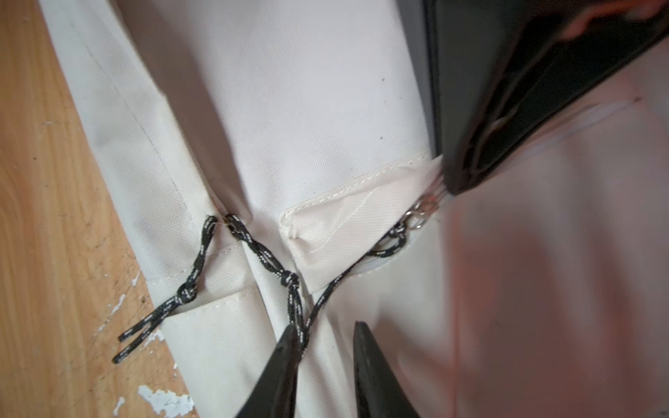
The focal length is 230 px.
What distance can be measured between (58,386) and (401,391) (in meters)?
0.22

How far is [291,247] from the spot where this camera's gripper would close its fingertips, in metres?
0.04

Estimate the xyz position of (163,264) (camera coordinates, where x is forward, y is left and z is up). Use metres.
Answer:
(0.129, 0.090, -0.032)

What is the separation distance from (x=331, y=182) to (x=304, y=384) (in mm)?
100

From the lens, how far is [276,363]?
71 mm

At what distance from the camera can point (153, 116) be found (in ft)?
0.39

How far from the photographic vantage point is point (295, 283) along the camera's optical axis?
12.1 centimetres

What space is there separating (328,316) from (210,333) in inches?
2.57

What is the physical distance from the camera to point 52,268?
15.5cm

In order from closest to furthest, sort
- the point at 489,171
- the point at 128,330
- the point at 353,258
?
the point at 489,171 → the point at 353,258 → the point at 128,330

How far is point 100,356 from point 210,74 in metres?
0.18

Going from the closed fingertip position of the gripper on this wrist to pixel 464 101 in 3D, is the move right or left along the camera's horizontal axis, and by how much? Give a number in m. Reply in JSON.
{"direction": "right", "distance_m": 0.036}

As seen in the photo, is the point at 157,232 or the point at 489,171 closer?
the point at 489,171

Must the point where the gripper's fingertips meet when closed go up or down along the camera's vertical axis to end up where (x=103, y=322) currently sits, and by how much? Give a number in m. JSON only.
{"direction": "down", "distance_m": 0.023}

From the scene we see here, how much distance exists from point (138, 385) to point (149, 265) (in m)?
0.08

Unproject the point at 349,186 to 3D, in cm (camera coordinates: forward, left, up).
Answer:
(11.3, -1.1, 0.7)

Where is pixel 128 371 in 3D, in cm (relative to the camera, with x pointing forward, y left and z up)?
(15.0, 12.7, -10.2)

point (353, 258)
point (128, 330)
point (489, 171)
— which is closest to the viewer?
point (489, 171)

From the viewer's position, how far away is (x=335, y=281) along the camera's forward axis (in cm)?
12.1

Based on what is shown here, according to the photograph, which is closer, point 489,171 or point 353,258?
point 489,171

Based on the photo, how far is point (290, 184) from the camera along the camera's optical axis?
119 millimetres

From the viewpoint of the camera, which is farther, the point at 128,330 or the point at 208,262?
the point at 128,330

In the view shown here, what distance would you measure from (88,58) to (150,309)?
142 millimetres

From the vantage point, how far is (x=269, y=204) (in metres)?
0.12

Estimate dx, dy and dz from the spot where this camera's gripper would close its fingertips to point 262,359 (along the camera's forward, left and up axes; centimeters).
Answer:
(3.0, 3.3, -2.8)

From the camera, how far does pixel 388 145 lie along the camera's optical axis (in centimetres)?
10.8

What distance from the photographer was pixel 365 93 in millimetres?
107
